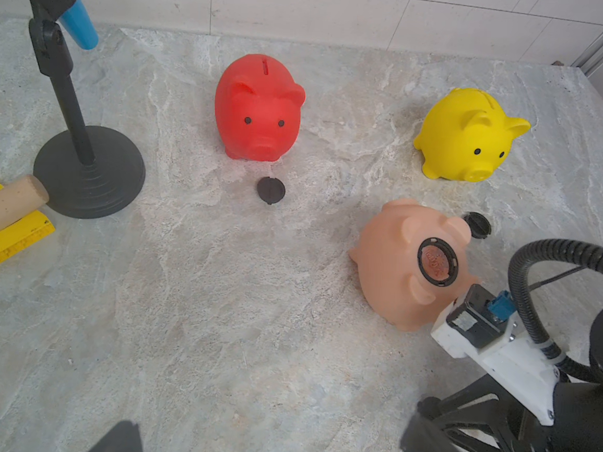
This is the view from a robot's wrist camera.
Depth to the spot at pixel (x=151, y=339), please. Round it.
31 centimeters.

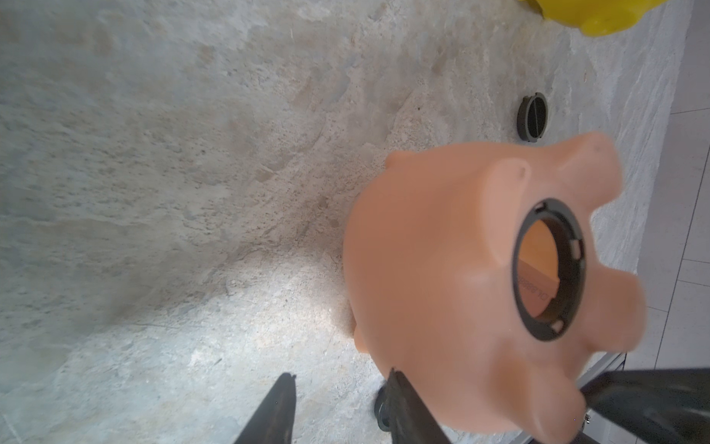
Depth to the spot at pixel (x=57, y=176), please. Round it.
8 centimeters.

